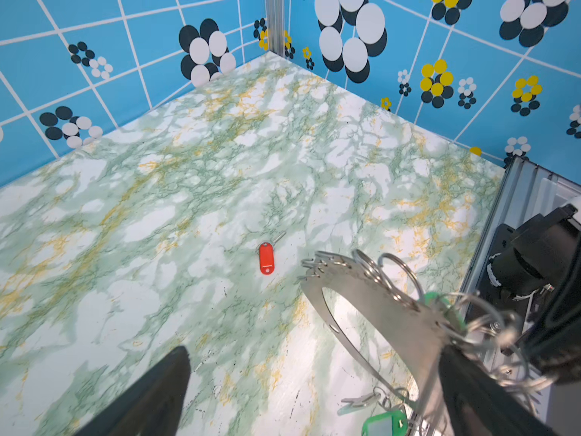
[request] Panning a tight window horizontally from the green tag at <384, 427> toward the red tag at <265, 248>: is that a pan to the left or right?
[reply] left
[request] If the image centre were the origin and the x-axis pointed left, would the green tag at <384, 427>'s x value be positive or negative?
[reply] negative
